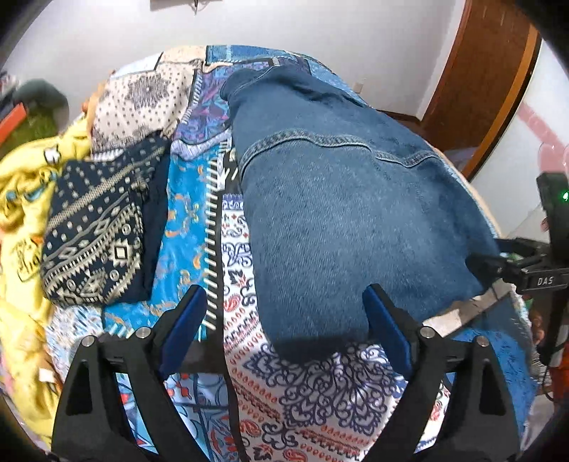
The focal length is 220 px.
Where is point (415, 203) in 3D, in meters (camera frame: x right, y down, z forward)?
(0.112, -0.023, 0.164)

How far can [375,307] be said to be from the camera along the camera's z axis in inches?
3.60

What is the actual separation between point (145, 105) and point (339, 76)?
1465 millimetres

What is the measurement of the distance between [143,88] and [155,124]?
106mm

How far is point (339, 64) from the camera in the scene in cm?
120.3

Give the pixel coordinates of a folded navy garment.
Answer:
(96,242)

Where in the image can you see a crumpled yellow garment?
[21, 199]

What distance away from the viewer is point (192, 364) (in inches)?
5.40

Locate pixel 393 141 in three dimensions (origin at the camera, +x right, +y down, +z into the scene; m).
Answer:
(0.117, -0.096, 0.204)

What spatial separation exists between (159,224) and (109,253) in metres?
0.074

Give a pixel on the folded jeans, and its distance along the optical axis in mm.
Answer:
[341,206], 134 mm

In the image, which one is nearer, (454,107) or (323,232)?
(323,232)

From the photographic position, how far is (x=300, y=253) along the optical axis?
11.9cm

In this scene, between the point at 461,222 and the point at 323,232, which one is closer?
the point at 323,232

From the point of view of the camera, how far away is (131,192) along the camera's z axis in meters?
0.217

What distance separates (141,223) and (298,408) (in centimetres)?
23.7

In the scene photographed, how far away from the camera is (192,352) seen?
0.143 metres

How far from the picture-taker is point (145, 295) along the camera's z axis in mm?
181

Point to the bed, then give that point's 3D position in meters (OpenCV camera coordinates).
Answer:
[320,398], at (0.024, 0.117, 0.116)

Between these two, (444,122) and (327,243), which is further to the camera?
(444,122)

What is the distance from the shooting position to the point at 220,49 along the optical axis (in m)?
0.457
